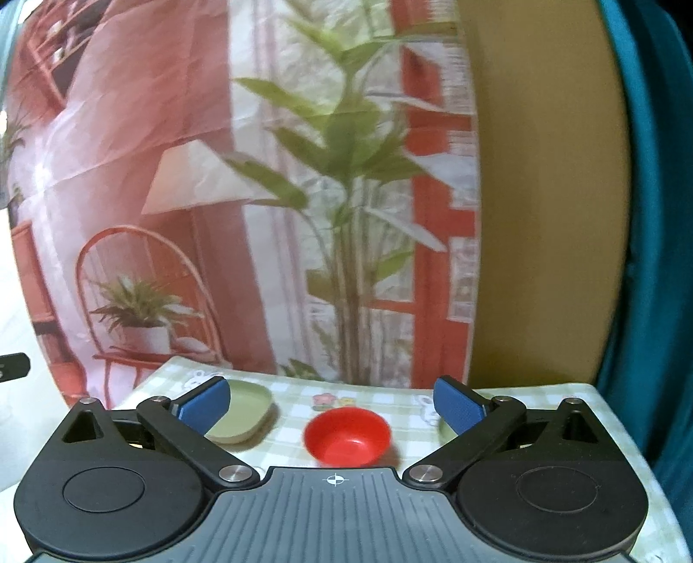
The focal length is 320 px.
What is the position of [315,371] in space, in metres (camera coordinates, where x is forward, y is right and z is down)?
(0.665, -0.031, 0.146)

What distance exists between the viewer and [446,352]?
0.56 m

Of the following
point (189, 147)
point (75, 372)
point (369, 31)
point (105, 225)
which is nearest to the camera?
point (369, 31)

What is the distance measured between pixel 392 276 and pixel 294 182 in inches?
8.84

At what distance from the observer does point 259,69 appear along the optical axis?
1.395 feet

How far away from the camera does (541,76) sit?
36.8 cm

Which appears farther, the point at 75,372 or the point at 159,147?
the point at 75,372

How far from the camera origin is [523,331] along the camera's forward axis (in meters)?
0.54

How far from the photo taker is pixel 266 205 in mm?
523

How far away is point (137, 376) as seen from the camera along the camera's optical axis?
29.96 inches

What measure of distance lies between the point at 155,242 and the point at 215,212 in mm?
161

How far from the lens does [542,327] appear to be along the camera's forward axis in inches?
20.46

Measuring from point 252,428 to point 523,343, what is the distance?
1.671 ft

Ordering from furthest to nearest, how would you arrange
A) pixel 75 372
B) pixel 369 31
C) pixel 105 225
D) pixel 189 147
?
1. pixel 75 372
2. pixel 105 225
3. pixel 189 147
4. pixel 369 31

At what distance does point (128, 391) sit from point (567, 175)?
3.699 feet

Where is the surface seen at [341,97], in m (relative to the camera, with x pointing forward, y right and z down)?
(0.433, 0.017, -0.317)

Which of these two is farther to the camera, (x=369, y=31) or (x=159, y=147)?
(x=159, y=147)

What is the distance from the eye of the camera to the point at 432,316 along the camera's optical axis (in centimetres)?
54.8

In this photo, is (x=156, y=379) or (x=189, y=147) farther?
(x=156, y=379)

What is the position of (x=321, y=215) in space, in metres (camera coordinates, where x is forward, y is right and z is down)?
(0.518, -0.015, -0.140)

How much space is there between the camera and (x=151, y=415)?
76mm

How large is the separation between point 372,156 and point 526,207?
0.907ft

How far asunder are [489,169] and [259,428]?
57.1cm
